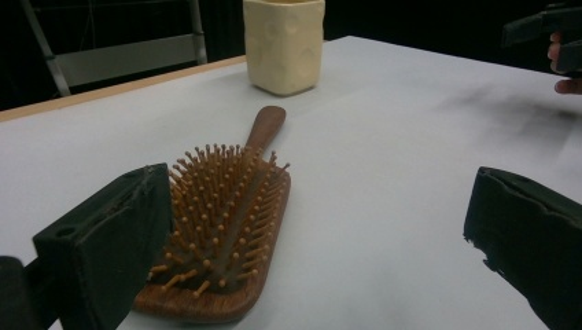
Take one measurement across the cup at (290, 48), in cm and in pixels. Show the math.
Real span ≈ 9.8 cm
Edge pixels: (246, 48), (321, 48)
Apparent span = 321 - 246 = 75 px
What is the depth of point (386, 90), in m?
0.423
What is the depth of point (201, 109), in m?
0.361
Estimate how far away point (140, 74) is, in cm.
172.7
